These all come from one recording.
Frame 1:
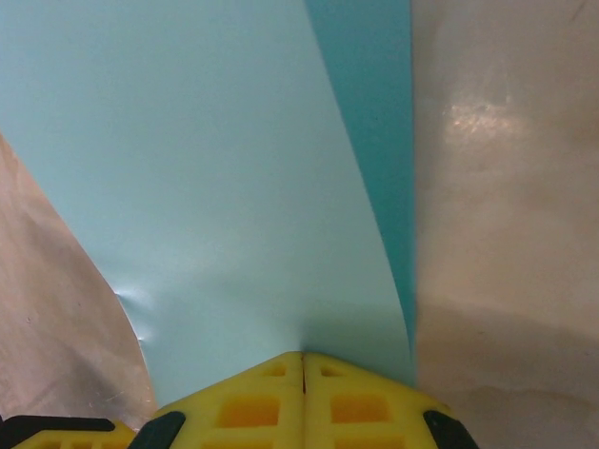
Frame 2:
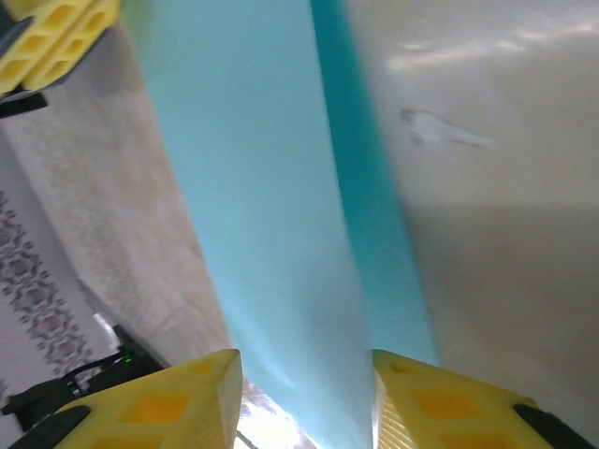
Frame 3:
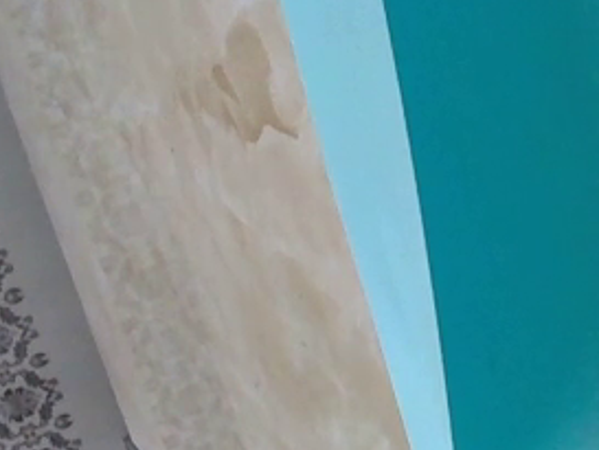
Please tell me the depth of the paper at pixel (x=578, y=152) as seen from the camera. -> 0.090m
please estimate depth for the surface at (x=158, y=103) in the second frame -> 0.146m
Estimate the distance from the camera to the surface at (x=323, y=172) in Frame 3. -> 0.182m
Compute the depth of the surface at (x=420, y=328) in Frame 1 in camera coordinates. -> 0.073m
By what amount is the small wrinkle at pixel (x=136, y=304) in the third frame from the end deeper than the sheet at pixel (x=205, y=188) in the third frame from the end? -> 0.037m
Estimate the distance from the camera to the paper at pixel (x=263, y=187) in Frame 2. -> 0.118m
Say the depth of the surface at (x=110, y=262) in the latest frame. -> 0.502m
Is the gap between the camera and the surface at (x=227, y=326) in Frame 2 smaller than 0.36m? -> yep
